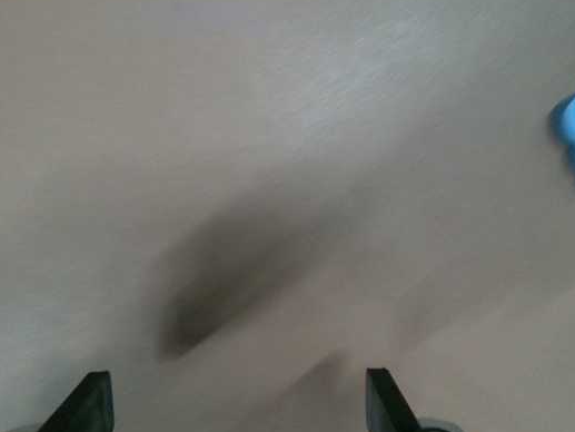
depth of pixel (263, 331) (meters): 0.179
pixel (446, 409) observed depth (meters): 0.187
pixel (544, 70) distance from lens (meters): 0.174
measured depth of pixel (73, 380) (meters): 0.177
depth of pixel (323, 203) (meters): 0.175
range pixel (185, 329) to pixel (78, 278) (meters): 0.048
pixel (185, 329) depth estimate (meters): 0.177
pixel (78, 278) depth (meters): 0.173
